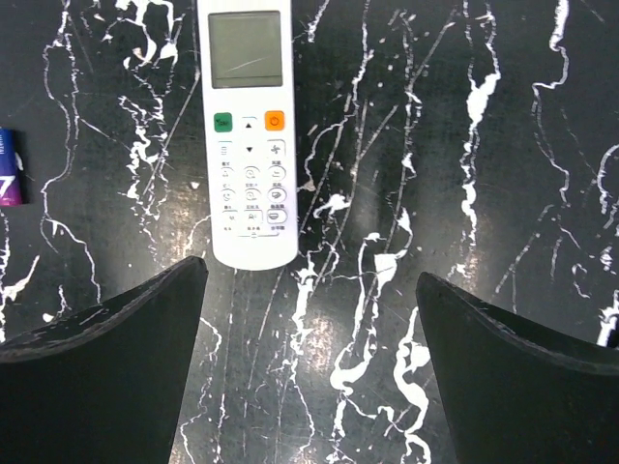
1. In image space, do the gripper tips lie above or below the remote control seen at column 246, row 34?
Below.
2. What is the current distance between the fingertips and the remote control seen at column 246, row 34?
Roughly 12.9 cm.
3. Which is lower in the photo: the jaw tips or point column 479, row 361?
Point column 479, row 361.
